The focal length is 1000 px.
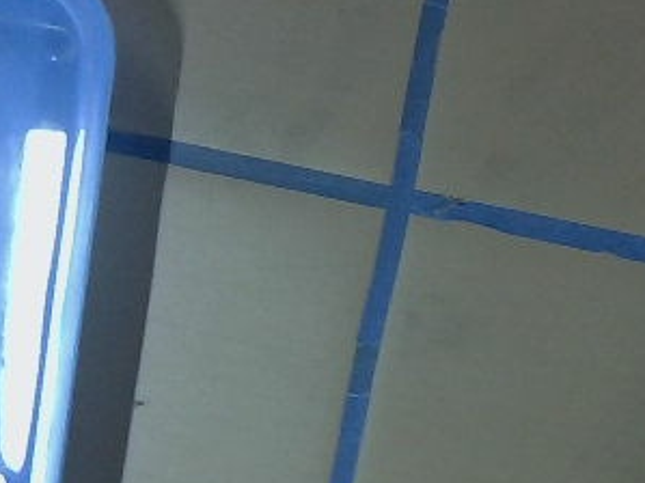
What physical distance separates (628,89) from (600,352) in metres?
0.10

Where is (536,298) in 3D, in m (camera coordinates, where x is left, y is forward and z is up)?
(-0.086, 0.401, -0.023)

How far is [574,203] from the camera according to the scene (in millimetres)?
394

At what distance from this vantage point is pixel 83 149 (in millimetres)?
402

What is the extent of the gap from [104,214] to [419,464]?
0.17 metres

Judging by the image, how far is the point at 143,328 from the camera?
437 mm

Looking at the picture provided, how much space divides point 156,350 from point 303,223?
85mm

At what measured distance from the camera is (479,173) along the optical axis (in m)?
0.40

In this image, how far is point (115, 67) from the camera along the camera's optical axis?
42.8 cm

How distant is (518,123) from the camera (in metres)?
0.40

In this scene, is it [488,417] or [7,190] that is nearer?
[488,417]

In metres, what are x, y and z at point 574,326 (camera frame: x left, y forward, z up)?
(-0.102, 0.399, -0.034)

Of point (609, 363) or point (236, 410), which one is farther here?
point (236, 410)

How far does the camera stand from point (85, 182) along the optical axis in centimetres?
40.3

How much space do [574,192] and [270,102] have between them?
128 millimetres

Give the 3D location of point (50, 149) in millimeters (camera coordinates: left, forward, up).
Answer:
(112, 437, 37)

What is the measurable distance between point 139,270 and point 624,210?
203 millimetres

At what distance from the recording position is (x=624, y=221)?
15.39 inches

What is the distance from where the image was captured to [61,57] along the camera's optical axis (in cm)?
43.1

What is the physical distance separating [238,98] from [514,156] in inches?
4.49

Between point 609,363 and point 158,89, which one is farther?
point 158,89
